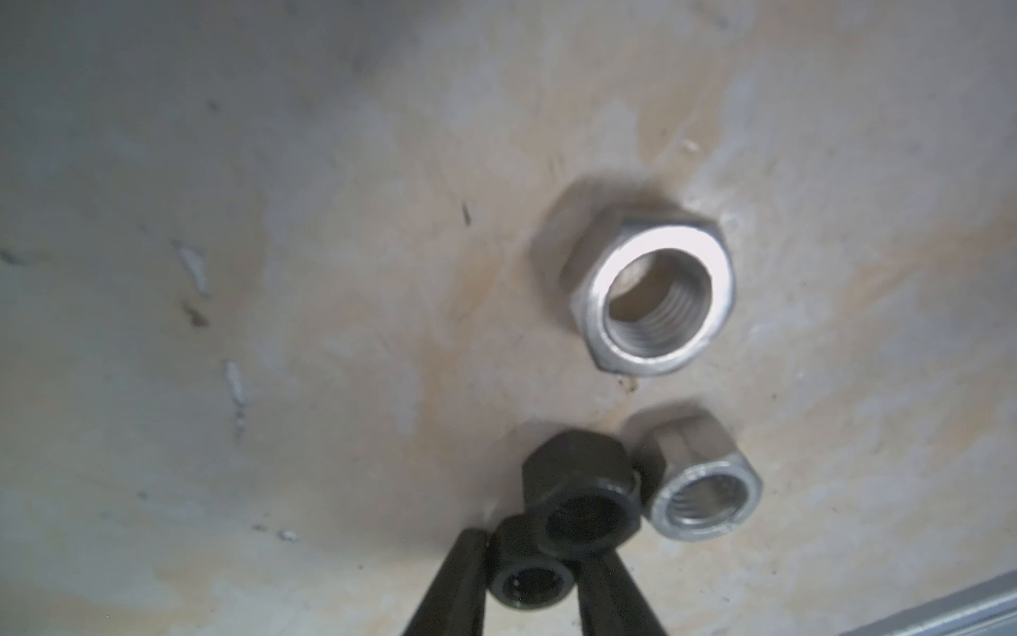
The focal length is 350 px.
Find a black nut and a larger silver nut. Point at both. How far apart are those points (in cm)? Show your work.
Black nut: at (580, 488), depth ≈ 6.9 cm
Larger silver nut: at (648, 274), depth ≈ 6.2 cm
Difference in the image plane ≈ 3.9 cm
Depth difference = 6.9 − 6.2 = 0.7 cm
Straight-line distance = √(difference in the image plane² + depth difference²) = √(3.9² + 0.7²) = 4.0 cm
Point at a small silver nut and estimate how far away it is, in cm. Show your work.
Pixel: (701, 453)
Opposite edges: (653, 429), (728, 532)
Apparent size = √((728 − 653)² + (532 − 429)²) = 127 px
Real size ≈ 2.7 cm
Depth = focal length × real size ÷ apparent size = 350 × 2.7 ÷ 127 = 7.4 cm
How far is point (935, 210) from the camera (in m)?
0.06
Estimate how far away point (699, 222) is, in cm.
4.9
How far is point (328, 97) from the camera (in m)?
0.05
